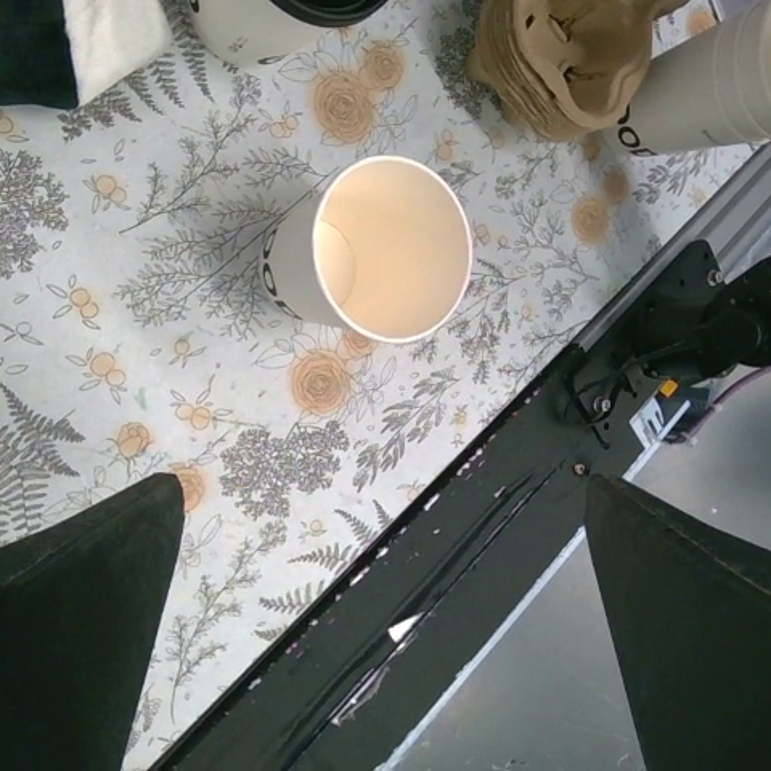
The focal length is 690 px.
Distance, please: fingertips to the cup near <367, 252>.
29.5 cm, roughly.
